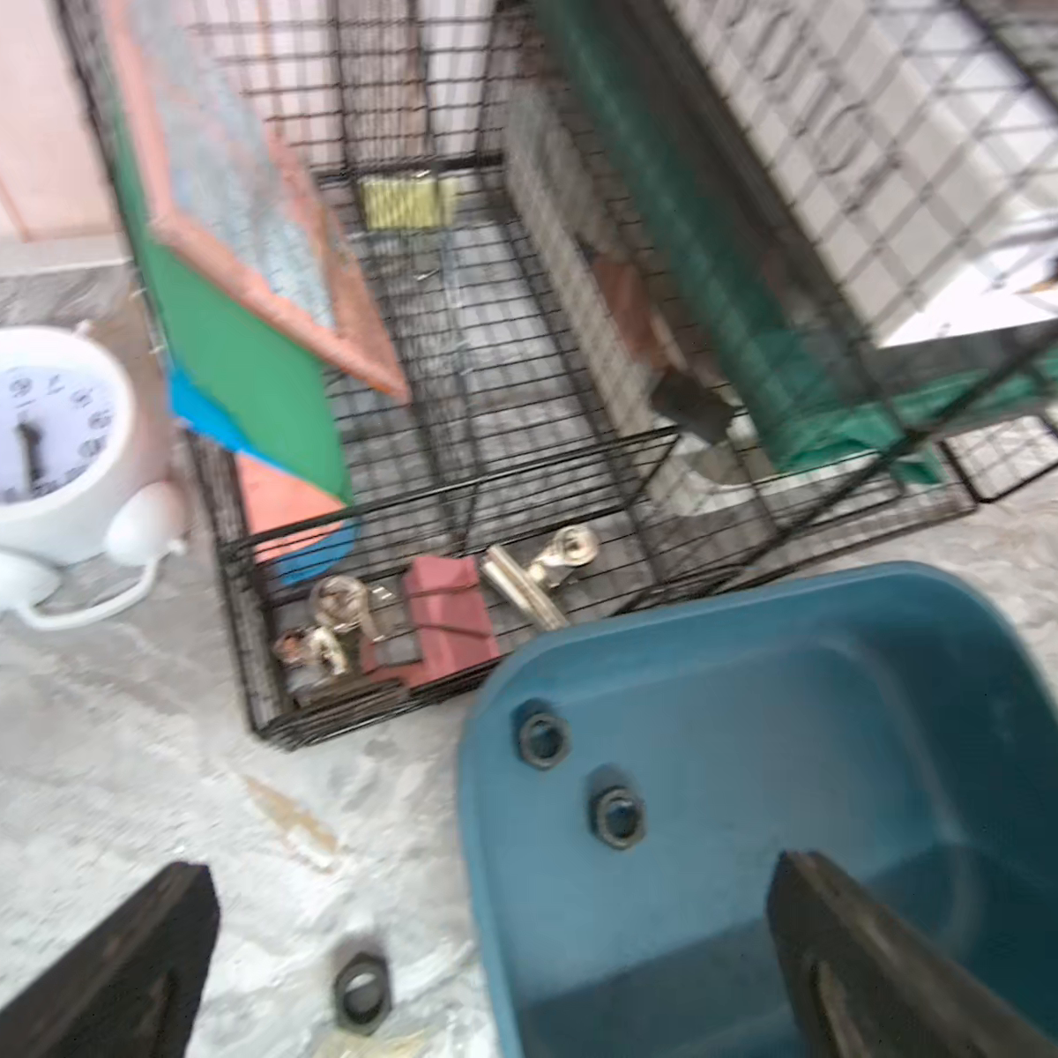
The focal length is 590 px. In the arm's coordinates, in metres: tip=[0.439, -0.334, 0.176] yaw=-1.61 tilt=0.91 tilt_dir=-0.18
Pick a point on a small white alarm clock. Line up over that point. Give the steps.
Small white alarm clock: pixel (28, 438)
Where the gripper would land: (425, 848)
Offset right in the image ~ -0.167 m
Offset up in the image ~ 0.141 m
Image right, in the arm's axes = (cos(yaw), sin(yaw)) = (cos(-1.61), sin(-1.61)) = (-0.039, -0.999)
Image up, in the arm's axes = (-sin(yaw), cos(yaw)) = (0.999, -0.039)
Move = offset right * image right + offset up * image up = -0.167 * (-0.039, -0.999) + 0.141 * (0.999, -0.039) = (0.147, 0.161) m
New position = tip + move = (0.439, -0.334) + (0.147, 0.161) = (0.586, -0.173) m
Distance to move = sqrt(0.147**2 + 0.161**2) = 0.218 m
Lined up before the move (within 0.02 m)? 0.218 >= 0.02, so no
